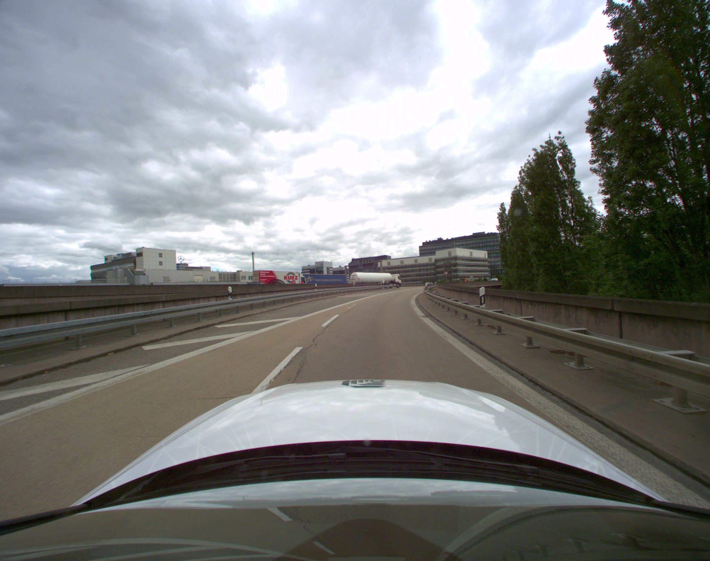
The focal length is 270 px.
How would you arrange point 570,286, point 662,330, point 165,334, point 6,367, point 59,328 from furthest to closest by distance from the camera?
point 570,286 → point 165,334 → point 59,328 → point 6,367 → point 662,330

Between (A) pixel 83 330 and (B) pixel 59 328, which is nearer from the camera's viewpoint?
(B) pixel 59 328

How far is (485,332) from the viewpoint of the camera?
280 inches

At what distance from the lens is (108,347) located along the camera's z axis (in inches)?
234

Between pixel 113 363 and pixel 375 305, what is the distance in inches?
525

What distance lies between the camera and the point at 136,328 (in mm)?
7289

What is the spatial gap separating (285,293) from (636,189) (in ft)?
55.7

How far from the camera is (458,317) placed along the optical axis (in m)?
10.0

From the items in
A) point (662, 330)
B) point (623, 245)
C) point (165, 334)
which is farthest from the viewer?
point (623, 245)

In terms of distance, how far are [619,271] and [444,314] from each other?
640 centimetres

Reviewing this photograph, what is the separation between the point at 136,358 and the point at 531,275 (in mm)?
33729

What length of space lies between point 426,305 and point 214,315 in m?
10.8

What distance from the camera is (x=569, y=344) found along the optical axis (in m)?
3.95

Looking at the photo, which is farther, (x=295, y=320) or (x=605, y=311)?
(x=295, y=320)

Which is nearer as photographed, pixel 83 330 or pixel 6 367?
pixel 6 367

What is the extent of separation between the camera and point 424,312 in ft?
41.3

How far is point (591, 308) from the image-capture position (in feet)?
17.0

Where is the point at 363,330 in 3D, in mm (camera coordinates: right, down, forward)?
(95, 1587, 8249)

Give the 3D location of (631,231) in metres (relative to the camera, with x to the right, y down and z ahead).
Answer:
(10.67, -1.84, 10.43)

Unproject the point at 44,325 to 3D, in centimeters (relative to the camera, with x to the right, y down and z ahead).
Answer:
(-719, 105, 605)

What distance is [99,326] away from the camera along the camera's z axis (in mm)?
5977

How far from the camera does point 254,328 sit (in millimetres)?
8735

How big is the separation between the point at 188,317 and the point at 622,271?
1665cm
